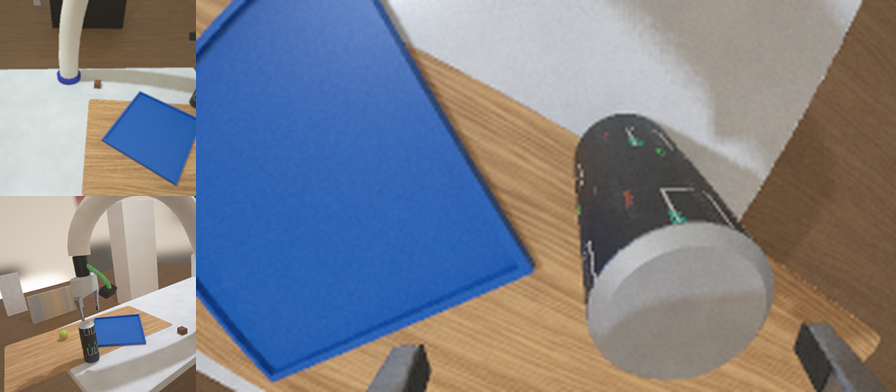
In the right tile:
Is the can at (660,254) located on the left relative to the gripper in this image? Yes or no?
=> no
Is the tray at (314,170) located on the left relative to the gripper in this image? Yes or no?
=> yes
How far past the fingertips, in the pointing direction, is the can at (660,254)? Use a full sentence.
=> The forward distance from the fingertips along the tool axis to the can at (660,254) is 2.2 cm.
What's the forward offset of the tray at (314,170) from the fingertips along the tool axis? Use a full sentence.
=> The tray at (314,170) lies ahead of the gripper tips, along the gripper axis, by 15.3 cm.
